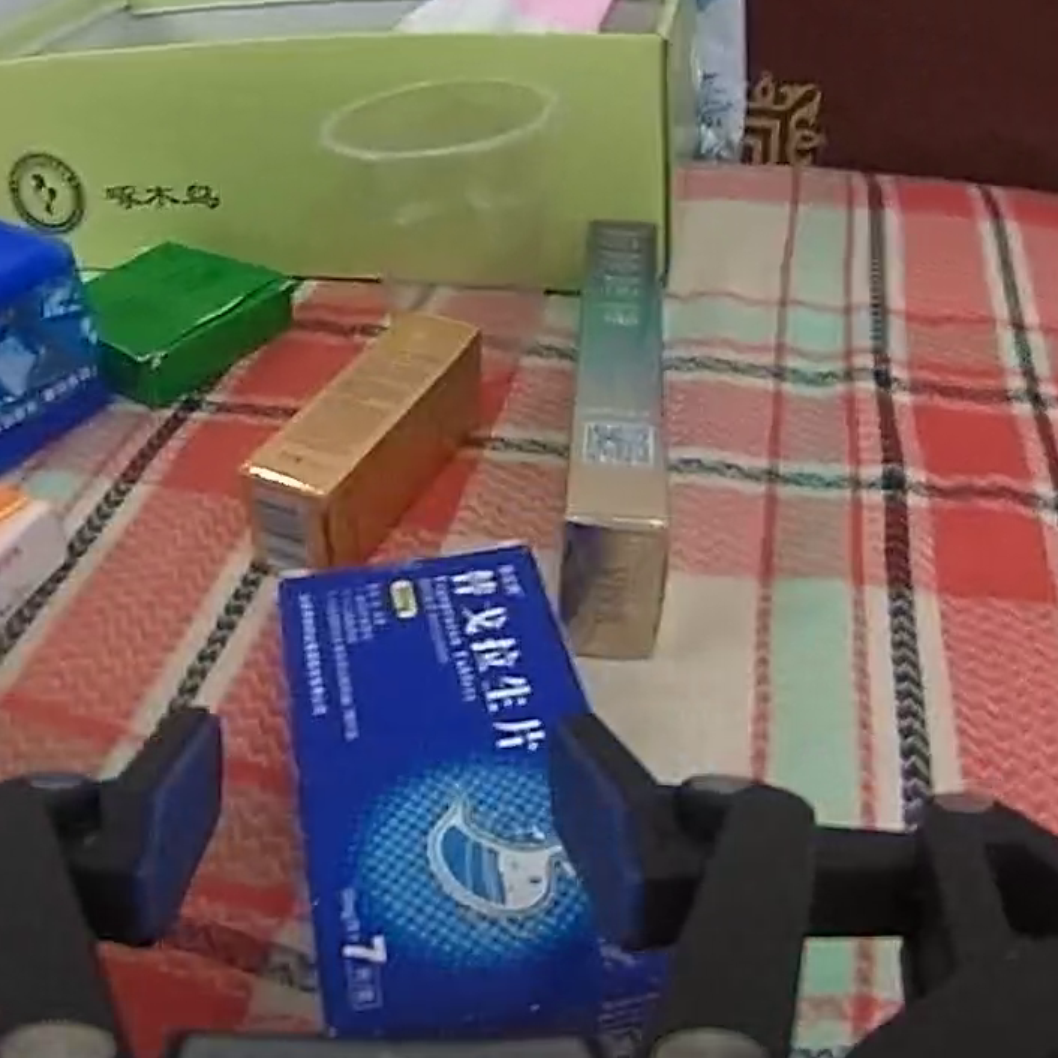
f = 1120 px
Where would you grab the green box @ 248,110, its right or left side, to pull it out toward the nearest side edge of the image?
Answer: Left
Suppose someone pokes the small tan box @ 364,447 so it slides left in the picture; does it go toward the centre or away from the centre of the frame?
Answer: Away from the centre
